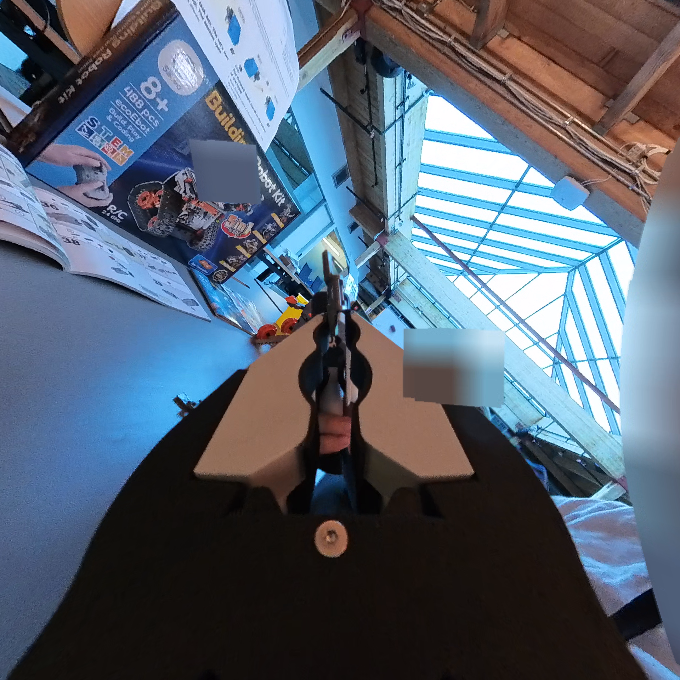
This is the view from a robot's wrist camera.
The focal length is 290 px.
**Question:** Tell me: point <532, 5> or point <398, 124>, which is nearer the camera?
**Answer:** point <532, 5>

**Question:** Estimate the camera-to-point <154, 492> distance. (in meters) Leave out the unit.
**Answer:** 0.06

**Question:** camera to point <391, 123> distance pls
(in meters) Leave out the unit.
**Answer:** 4.18

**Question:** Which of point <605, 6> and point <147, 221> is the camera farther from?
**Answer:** point <605, 6>

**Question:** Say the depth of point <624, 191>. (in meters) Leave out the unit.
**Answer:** 2.07

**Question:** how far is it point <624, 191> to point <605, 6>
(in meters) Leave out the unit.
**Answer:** 1.17

